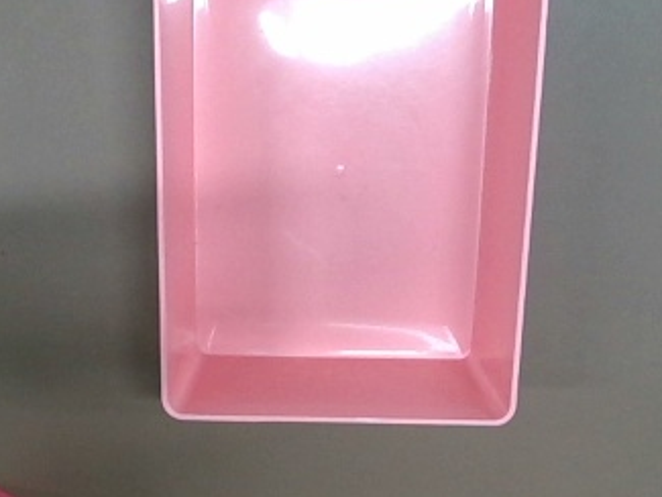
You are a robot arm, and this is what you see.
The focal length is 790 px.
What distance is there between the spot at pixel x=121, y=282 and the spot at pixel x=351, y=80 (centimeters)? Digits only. 23.6
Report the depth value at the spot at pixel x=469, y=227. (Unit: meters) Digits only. 0.609
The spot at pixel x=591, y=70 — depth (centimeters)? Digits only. 58.7
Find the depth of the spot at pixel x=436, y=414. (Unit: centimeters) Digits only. 54.6
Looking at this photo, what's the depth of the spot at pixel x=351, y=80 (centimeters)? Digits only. 58.1
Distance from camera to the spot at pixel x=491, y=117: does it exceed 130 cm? no
